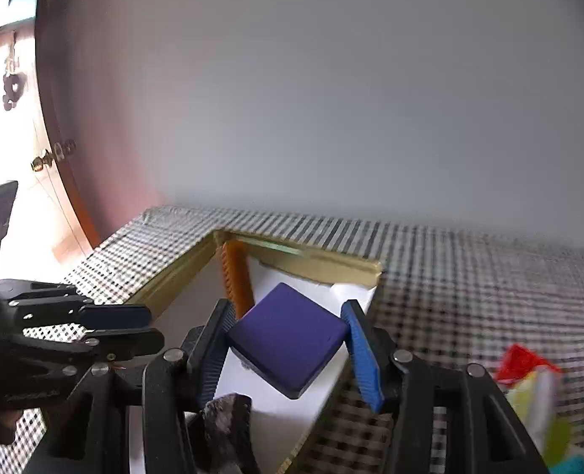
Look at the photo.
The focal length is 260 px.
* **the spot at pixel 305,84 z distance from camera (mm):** 356
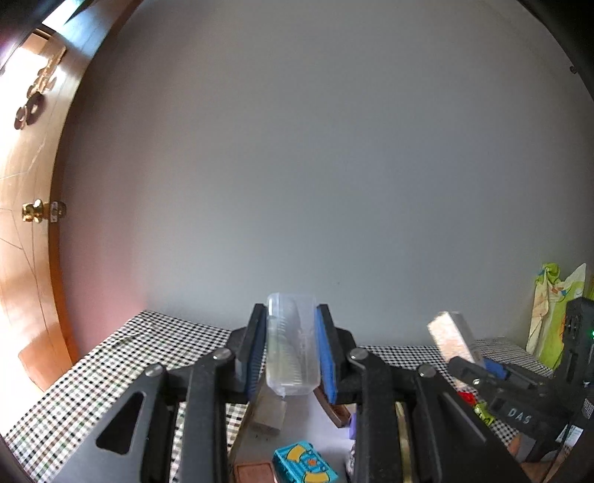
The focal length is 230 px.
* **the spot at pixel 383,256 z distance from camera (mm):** 484
